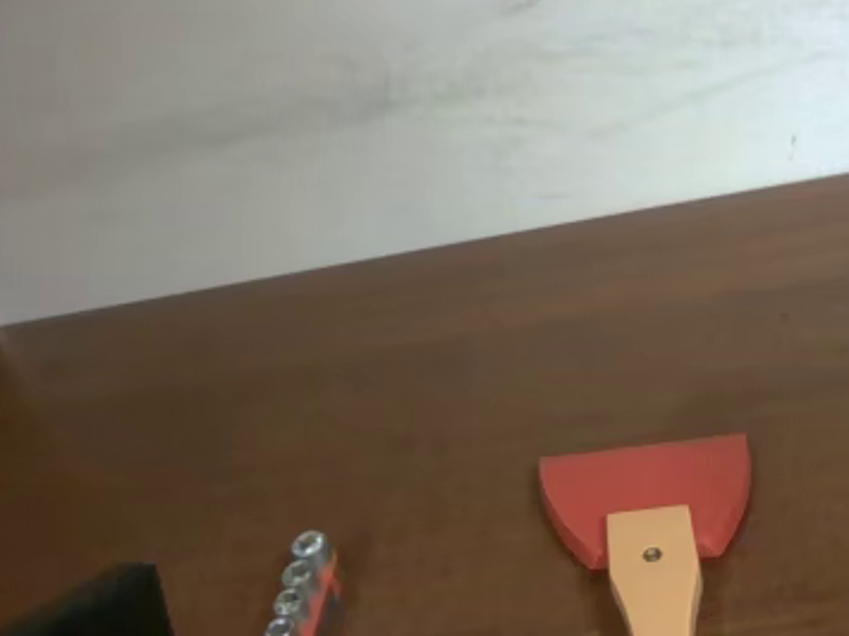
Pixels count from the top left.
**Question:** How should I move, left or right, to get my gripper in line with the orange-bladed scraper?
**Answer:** The answer is right.

